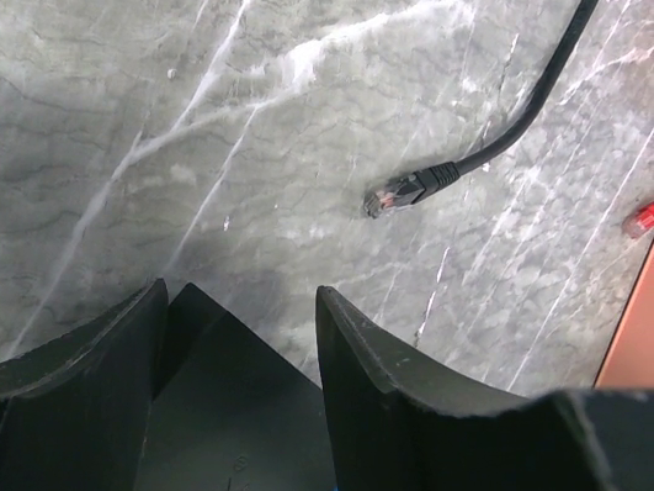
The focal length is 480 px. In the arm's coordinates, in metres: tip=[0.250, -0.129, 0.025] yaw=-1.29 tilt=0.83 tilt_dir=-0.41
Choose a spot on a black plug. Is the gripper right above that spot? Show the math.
Black plug: at (409, 190)
Spot straight below the gripper: (211, 278)
Error right in the image ≈ 0.081 m
Error up in the image ≈ 0.024 m
Image right, in the arm's axes = (cos(yaw), sin(yaw)) = (cos(-1.29), sin(-1.29)) = (0.277, -0.961)
Image up, in the arm's axes = (-sin(yaw), cos(yaw)) = (0.961, 0.277)
Move = error right × image right + error up × image up = 0.081 × (0.277, -0.961) + 0.024 × (0.961, 0.277) = (0.046, -0.071) m
Target = tip + move = (0.250, -0.129) + (0.046, -0.071) = (0.296, -0.200) m
Distance to move = √(0.046² + (-0.071)²) = 0.085 m
Lined up (within 0.02 m)? 0.085 ≥ 0.02, so no
